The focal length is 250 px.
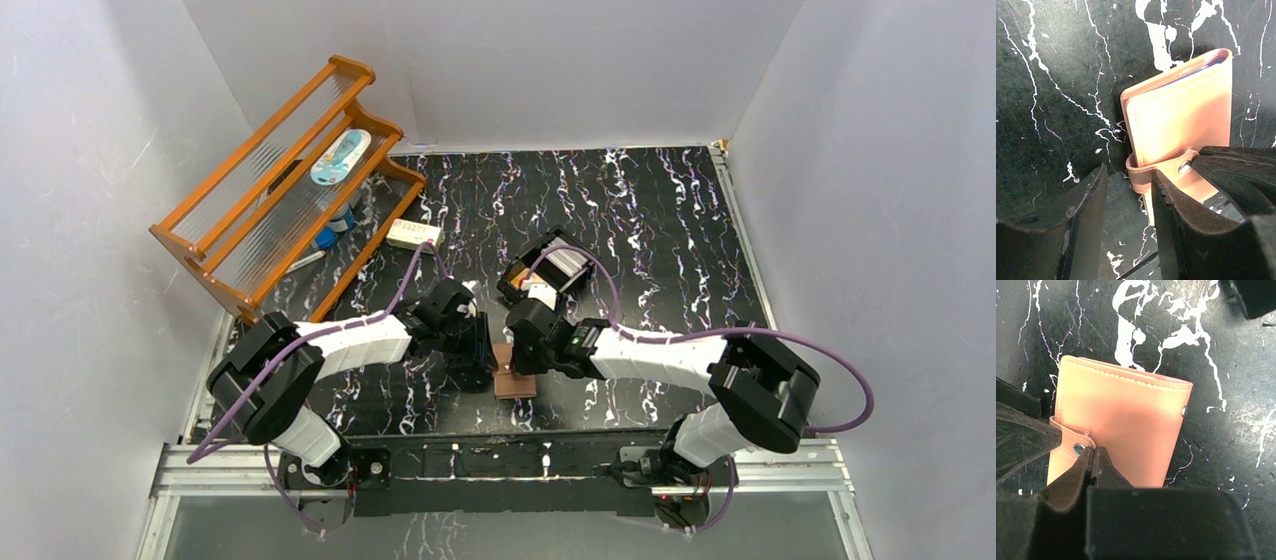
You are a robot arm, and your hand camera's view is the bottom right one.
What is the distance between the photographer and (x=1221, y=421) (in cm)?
15.2

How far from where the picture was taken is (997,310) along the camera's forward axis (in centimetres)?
16.1

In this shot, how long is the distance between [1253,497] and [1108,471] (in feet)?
0.349

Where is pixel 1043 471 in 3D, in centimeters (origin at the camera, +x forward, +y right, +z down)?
(19.5, -7.5, 4.1)

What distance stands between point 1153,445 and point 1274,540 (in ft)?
0.332

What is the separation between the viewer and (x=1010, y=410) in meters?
0.120

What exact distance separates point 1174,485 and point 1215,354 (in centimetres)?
8.6

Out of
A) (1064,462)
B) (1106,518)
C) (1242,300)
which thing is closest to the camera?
(1106,518)

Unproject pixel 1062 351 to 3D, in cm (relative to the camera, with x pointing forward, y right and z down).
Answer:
(16.0, -4.8, -4.5)

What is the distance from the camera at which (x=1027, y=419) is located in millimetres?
128

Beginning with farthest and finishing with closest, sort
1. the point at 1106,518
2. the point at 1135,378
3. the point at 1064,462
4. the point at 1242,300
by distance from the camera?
the point at 1064,462 → the point at 1135,378 → the point at 1242,300 → the point at 1106,518

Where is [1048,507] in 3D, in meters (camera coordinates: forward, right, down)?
(0.039, -0.014, 0.014)

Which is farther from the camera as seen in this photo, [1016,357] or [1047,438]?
[1016,357]

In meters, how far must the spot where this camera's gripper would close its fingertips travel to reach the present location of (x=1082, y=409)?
0.026

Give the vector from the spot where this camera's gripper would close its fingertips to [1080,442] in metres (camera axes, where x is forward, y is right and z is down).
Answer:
(0.004, -0.009, -0.005)

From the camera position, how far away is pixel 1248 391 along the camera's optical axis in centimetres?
14.4

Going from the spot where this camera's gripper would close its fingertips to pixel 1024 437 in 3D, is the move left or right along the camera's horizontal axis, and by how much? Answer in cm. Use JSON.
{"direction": "left", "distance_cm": 3.5}

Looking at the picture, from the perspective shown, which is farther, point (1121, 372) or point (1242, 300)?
point (1121, 372)

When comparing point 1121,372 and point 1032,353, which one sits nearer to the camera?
point 1121,372

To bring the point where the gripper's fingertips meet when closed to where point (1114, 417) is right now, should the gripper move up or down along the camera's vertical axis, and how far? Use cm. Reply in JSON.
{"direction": "up", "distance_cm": 2.1}

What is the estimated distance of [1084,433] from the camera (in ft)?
0.502

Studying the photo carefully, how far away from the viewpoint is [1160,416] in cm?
14.0

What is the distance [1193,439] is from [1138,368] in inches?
2.14

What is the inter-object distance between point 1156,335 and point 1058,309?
0.206 ft

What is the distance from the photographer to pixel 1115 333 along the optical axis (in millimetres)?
150

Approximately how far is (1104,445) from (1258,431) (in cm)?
8.8

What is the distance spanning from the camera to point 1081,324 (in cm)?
15.2
